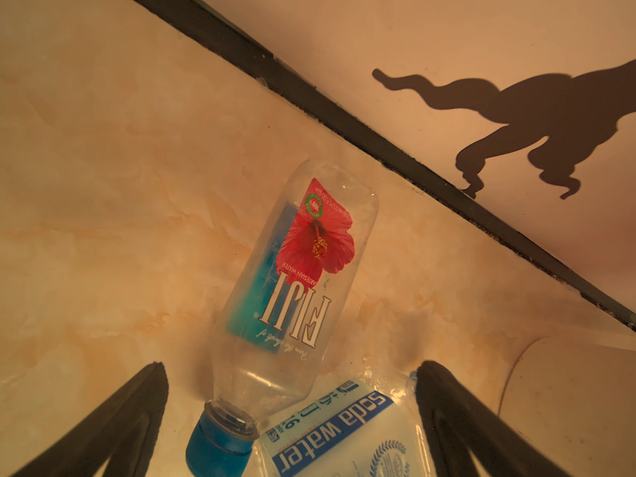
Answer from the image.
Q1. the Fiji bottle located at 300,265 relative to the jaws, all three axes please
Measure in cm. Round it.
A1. right by 1 / up by 1 / forward by 5

